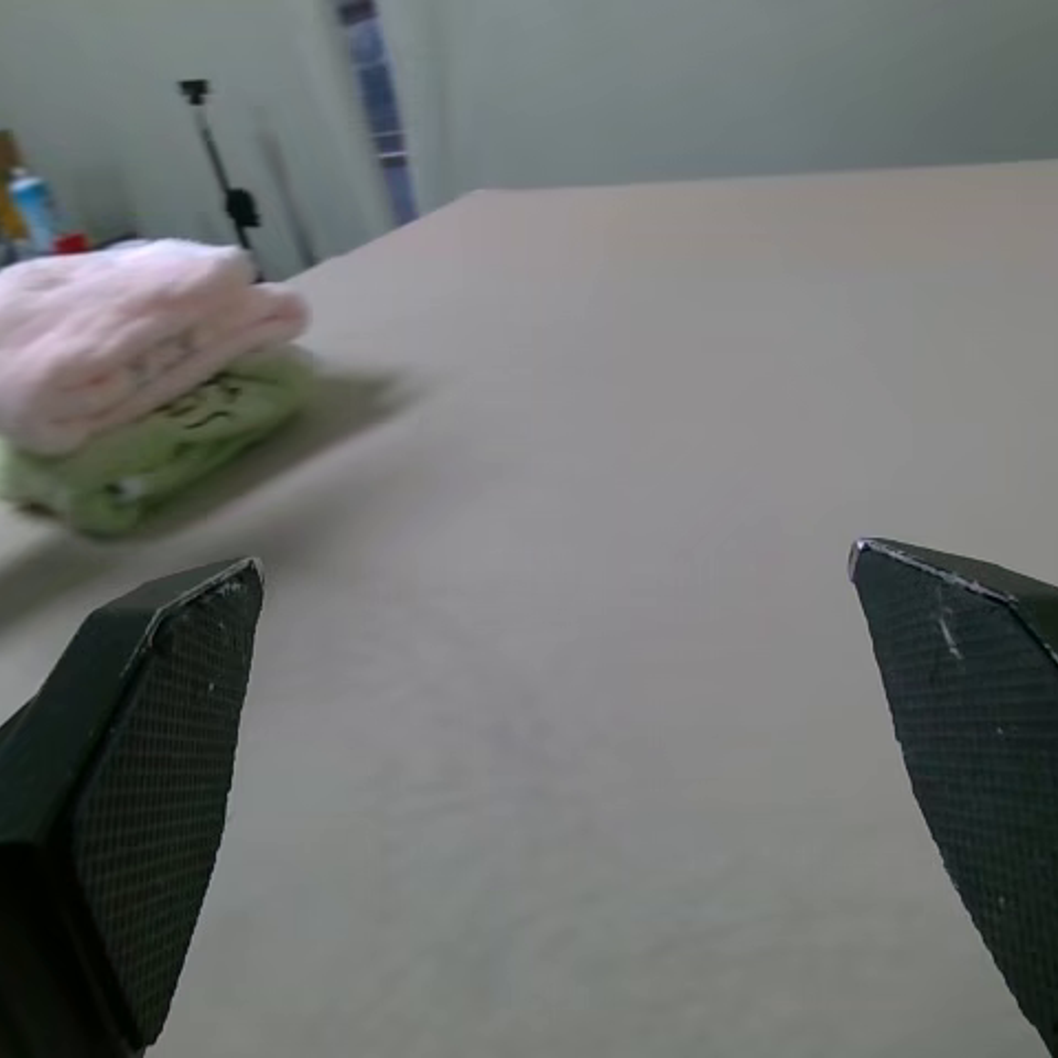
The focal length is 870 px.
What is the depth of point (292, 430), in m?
0.48
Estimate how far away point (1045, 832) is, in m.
0.07
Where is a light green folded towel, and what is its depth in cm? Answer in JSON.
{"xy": [159, 452], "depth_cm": 42.5}
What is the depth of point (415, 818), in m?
0.22
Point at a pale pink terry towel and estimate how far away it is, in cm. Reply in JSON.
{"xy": [115, 336], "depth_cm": 40.4}
